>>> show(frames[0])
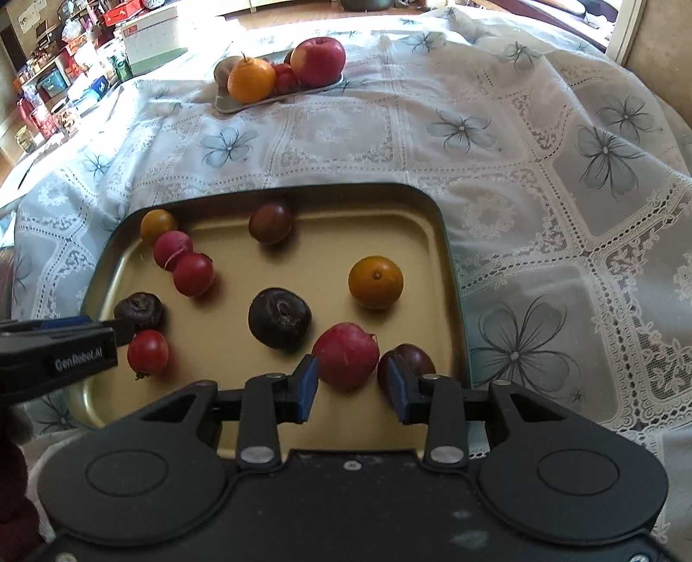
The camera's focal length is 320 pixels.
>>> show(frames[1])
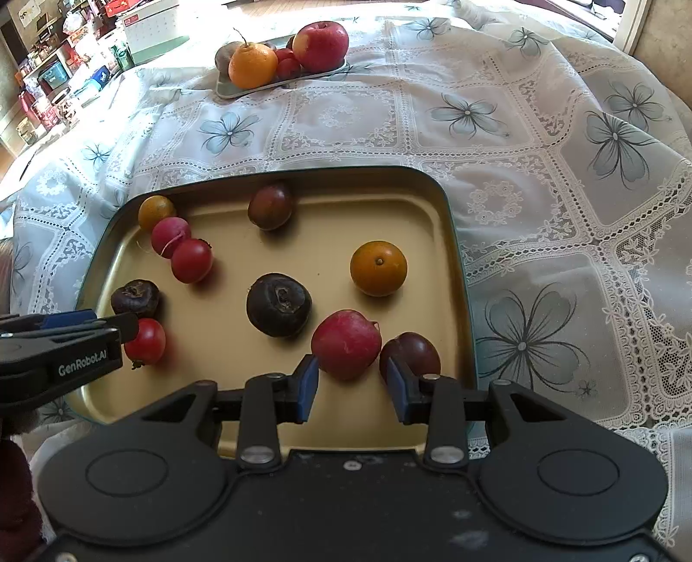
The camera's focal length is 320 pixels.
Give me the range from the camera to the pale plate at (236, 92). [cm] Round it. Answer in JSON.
{"value_cm": 37}
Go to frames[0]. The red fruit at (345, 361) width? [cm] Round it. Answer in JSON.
{"value_cm": 4}
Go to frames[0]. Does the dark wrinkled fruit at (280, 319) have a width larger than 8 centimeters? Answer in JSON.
{"value": false}
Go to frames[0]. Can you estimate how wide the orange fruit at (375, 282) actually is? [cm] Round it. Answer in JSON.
{"value_cm": 4}
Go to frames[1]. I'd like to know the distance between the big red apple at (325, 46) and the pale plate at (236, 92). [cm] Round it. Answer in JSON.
{"value_cm": 14}
